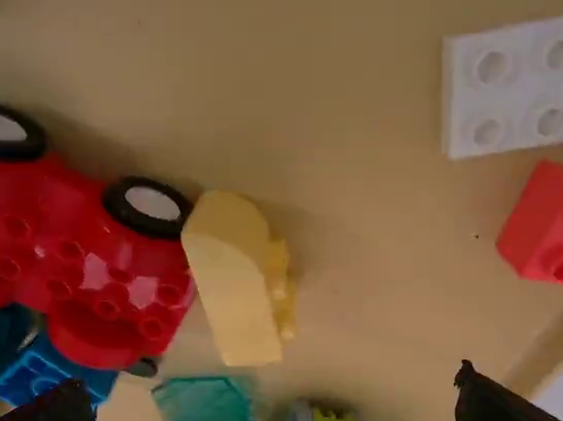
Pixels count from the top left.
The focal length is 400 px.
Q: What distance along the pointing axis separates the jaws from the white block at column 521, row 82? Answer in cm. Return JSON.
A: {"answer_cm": 4.7}
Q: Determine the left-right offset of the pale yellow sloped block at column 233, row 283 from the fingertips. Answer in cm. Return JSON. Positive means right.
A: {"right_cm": -1.2}
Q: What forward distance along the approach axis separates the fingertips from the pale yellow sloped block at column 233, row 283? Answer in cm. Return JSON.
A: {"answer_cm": 2.9}
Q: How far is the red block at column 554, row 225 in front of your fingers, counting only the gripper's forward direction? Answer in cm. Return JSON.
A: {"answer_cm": 3.8}
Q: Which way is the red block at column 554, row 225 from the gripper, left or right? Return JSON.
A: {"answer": "right"}
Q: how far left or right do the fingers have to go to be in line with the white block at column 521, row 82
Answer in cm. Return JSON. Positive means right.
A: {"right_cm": 6.7}
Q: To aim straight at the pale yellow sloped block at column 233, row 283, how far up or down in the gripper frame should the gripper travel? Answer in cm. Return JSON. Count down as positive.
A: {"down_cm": -1.4}
